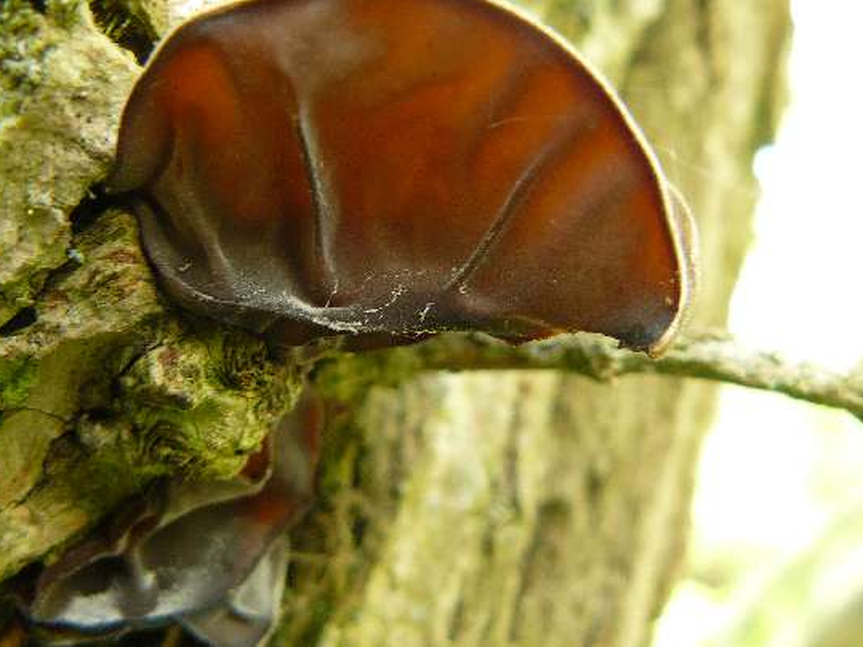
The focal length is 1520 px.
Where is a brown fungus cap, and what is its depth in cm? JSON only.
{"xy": [397, 170], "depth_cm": 14.8}
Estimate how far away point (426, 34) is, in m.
0.14
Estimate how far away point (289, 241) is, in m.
0.16
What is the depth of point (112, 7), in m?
0.16
